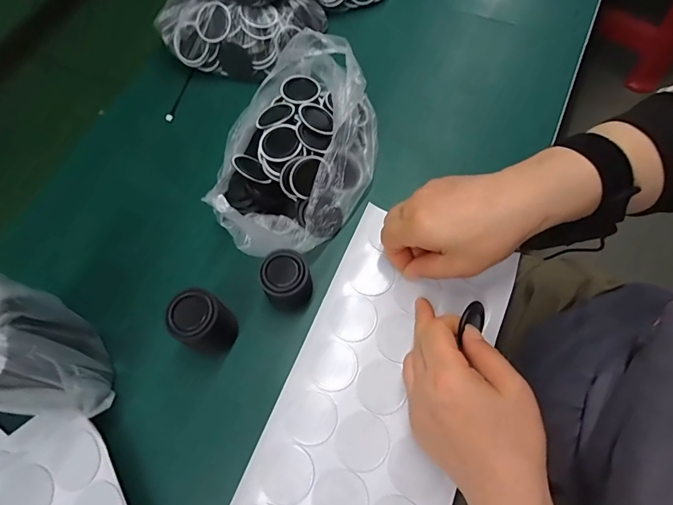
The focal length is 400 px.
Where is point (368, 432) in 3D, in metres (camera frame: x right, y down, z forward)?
(0.024, 0.135, 0.299)

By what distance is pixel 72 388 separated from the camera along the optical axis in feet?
0.889

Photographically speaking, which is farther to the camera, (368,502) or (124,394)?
(124,394)

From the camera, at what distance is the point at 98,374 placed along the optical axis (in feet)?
0.979

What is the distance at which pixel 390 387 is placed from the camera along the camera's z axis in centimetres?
30.9

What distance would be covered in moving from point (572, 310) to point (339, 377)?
28.3 cm

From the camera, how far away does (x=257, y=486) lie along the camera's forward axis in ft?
0.942

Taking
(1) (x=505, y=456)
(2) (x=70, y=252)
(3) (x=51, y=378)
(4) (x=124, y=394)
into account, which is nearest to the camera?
(1) (x=505, y=456)

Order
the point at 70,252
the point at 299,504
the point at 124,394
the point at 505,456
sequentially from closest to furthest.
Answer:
the point at 505,456 < the point at 299,504 < the point at 124,394 < the point at 70,252

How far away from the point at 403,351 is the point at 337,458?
0.093 meters

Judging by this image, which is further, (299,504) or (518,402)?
(299,504)

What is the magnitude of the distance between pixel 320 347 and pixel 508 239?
0.163 m

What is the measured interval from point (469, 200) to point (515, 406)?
135 millimetres

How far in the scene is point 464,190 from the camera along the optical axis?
0.286m

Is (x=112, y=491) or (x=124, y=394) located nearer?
(x=112, y=491)

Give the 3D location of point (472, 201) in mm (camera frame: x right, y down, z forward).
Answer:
(94, -35, 278)

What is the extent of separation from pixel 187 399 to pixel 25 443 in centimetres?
11.6

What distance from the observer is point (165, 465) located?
313mm

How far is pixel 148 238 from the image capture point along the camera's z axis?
0.410m

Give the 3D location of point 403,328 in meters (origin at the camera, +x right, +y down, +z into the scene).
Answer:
(0.054, 0.062, 0.329)

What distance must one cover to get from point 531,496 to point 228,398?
264 mm

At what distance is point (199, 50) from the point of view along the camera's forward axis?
425mm

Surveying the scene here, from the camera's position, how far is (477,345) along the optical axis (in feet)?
0.917
